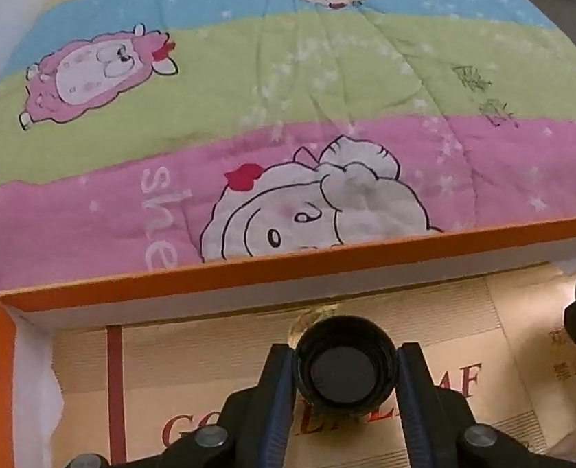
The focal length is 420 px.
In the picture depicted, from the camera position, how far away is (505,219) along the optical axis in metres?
0.176

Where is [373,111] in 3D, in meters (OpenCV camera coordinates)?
(0.045, -0.066, 0.215)

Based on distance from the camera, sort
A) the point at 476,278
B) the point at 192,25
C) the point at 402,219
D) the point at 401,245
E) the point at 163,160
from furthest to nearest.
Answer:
the point at 192,25 > the point at 163,160 > the point at 402,219 > the point at 476,278 > the point at 401,245

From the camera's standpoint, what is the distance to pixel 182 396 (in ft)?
0.444

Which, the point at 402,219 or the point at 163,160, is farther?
the point at 163,160

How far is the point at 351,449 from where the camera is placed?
0.124 meters

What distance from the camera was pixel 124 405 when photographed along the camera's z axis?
134 mm

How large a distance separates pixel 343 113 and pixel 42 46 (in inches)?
10.43

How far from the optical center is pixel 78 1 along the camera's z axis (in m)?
0.330

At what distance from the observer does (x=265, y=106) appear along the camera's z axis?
0.218 meters

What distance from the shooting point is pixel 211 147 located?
20.2cm

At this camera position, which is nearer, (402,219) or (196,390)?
(196,390)

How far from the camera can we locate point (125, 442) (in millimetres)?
126

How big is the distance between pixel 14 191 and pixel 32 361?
10.5 cm

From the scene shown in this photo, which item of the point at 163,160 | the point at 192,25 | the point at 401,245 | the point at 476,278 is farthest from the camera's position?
the point at 192,25

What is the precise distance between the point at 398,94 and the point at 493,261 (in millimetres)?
119

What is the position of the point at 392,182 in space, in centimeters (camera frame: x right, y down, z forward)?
(4.7, -2.4, 18.5)

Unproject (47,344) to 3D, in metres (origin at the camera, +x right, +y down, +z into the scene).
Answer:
(-0.096, 0.042, 0.143)

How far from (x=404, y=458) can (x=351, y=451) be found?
0.059 ft

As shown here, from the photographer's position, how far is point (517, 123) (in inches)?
8.42

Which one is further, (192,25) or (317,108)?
(192,25)

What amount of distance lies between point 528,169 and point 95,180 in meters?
0.222

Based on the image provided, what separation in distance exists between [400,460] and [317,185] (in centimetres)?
11.8
